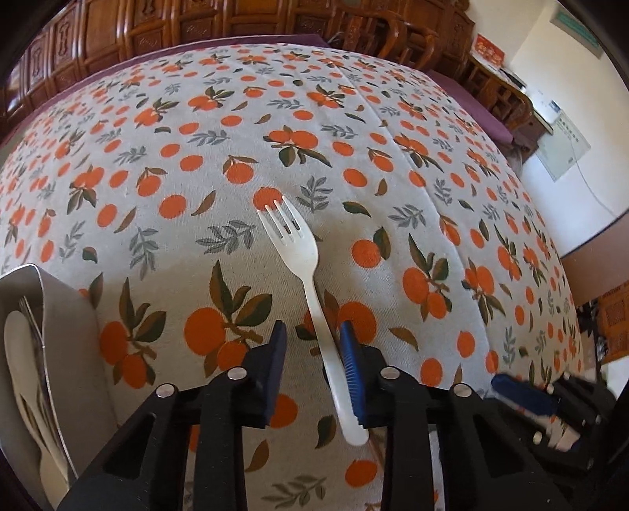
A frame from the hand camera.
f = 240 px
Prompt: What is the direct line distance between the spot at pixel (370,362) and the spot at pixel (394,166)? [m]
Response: About 0.187m, straight-line.

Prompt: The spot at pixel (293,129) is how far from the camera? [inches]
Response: Around 7.9in.

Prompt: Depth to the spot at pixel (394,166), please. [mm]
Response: It's 207mm away.

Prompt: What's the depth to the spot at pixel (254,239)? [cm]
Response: Estimated at 14.9cm.

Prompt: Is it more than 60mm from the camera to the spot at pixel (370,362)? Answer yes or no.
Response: Yes

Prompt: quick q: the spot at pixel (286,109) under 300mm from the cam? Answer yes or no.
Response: Yes

